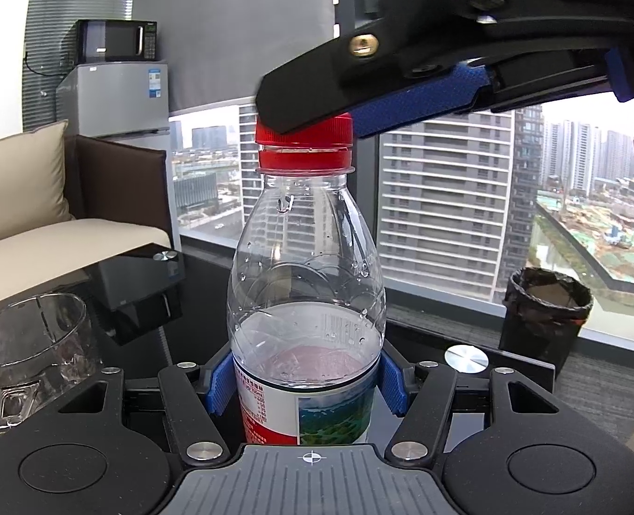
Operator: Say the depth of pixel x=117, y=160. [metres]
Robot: 0.927 metres
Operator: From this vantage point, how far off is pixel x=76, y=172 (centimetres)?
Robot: 115.1 centimetres
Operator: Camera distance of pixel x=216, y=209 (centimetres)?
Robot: 169.5 centimetres
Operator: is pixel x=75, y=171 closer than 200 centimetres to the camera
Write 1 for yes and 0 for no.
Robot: 1
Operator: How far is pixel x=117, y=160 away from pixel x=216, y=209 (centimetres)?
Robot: 77.9 centimetres
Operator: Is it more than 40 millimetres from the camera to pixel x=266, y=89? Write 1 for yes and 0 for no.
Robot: 1
